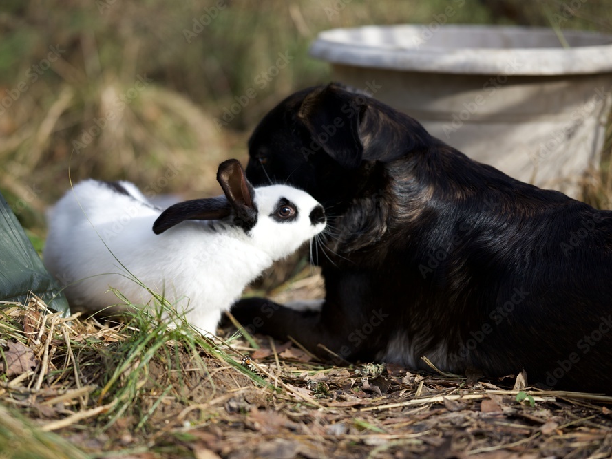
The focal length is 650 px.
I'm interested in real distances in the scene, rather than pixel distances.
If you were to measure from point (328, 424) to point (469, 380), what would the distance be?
2.73ft

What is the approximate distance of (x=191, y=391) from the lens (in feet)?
8.25

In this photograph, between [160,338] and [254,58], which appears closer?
[160,338]

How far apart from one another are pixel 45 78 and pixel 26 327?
526cm

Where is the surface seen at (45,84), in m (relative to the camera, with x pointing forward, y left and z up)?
(7.18, 2.91, 1.61)

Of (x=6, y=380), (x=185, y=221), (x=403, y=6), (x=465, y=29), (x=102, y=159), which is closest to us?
(x=6, y=380)

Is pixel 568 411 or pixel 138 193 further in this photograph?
pixel 138 193

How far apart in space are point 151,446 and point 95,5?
6.31 meters

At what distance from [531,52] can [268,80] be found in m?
4.87

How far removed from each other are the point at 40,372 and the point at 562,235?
7.44ft

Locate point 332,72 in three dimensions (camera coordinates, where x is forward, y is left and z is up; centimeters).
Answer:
(503, -21, 121)

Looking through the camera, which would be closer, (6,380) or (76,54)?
(6,380)

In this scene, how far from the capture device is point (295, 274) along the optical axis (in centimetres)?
476

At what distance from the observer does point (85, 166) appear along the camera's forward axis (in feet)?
21.8

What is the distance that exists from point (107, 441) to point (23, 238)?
1.28 m

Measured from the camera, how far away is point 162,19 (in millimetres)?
7788

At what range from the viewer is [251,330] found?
3.65m

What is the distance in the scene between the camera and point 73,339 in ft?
8.91

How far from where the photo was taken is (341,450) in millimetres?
2298

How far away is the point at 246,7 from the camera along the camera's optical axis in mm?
8268

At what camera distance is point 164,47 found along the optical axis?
8.01 m

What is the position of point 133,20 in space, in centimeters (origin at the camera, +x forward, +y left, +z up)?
(755, 201, 244)

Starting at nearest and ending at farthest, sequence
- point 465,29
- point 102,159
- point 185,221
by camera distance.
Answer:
point 185,221 → point 465,29 → point 102,159
